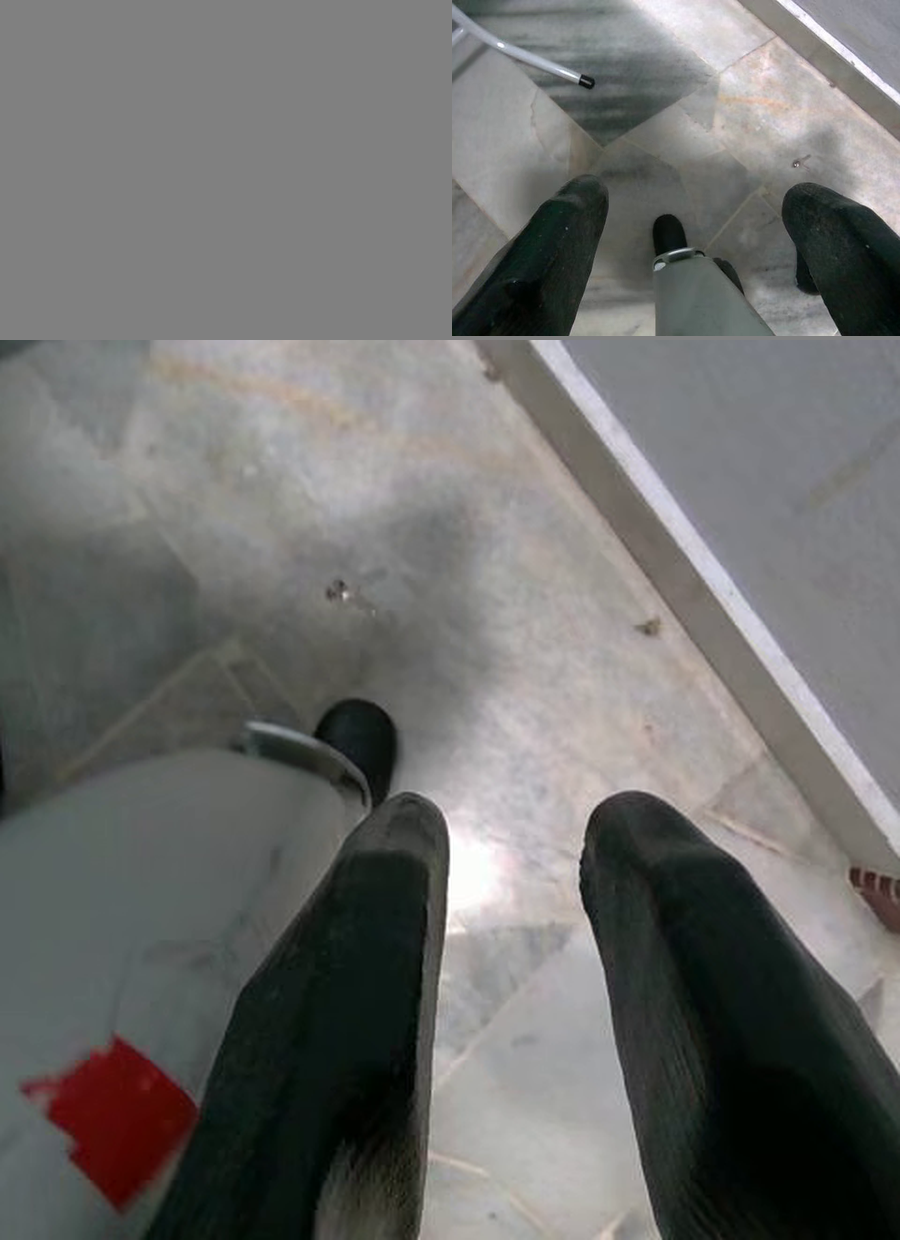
Between the point at 599,201 and the point at 790,149, the lens is nearest to the point at 599,201.
In this image, the depth of the point at 743,28 is roughly 70 centimetres.
The camera is separated from the marble floor seen at 746,119 by 67 centimetres.
Checking the point at 492,182 against the point at 884,73, the one with less depth is the point at 884,73.
